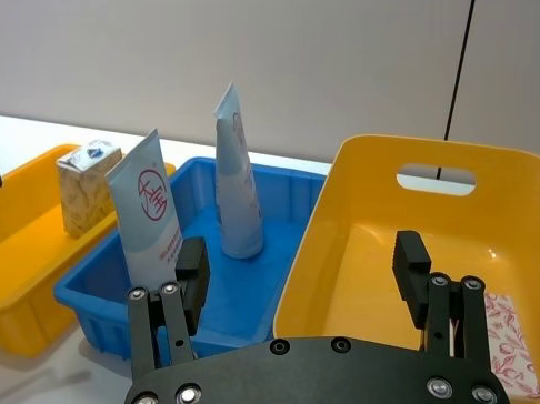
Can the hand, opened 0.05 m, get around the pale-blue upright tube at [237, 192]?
yes
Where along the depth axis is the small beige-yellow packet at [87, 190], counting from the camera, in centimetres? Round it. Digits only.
42
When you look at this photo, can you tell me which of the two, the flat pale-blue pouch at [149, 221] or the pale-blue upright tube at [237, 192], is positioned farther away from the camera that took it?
pale-blue upright tube
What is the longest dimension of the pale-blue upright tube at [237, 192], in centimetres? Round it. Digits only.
16
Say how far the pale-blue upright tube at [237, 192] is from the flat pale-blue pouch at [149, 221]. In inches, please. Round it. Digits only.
4
